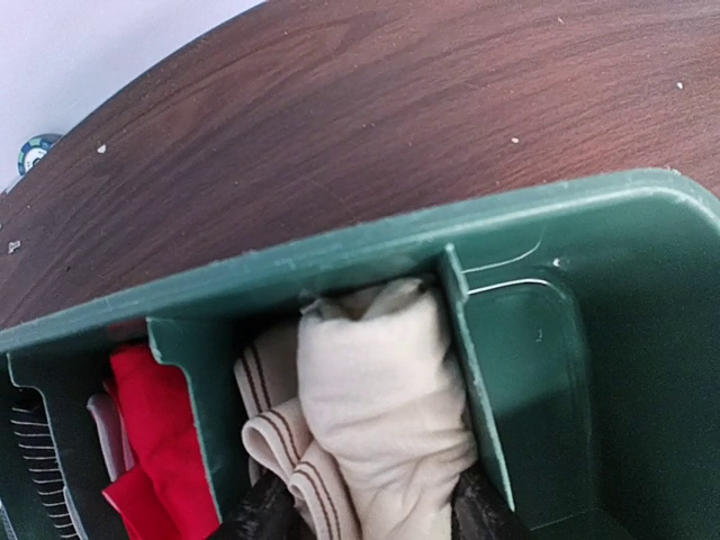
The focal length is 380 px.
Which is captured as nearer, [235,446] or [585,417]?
[235,446]

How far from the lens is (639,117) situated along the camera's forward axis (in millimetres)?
135

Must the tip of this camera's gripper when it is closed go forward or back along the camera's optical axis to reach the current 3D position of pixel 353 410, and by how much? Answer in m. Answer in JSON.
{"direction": "back", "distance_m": 0.017}

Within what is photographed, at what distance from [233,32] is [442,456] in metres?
0.21

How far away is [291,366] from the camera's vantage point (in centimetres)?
9.4

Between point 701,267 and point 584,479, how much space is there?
0.11 metres

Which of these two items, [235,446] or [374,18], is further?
[374,18]

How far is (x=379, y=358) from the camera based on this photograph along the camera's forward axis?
0.07m

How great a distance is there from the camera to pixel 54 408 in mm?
83

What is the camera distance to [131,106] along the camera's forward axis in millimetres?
162

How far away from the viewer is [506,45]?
14.4 cm

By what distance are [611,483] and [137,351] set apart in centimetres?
17.3

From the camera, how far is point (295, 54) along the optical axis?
0.15 m

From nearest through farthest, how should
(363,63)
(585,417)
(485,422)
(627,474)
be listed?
1. (485,422)
2. (627,474)
3. (585,417)
4. (363,63)

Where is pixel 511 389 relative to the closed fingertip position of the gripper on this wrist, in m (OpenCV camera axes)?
(0.052, -0.012, 0.039)

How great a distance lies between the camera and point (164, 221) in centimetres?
15.4

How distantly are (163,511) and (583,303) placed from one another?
160mm

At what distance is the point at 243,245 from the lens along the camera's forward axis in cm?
15.0

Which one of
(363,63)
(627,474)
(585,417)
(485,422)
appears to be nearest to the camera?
(485,422)

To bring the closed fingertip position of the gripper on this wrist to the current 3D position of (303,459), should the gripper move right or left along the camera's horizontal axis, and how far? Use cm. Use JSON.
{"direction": "left", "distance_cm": 1.7}

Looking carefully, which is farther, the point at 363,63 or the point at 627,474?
the point at 363,63

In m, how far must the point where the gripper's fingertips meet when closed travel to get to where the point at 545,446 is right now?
0.08

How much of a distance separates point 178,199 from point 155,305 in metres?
0.11

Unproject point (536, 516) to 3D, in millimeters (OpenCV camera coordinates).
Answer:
(69, 98, 127)

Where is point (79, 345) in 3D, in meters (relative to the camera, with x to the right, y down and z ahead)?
(-0.076, 0.017, 0.079)

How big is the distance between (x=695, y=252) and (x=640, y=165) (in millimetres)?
100

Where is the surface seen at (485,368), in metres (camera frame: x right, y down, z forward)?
(0.043, 0.032, 0.133)
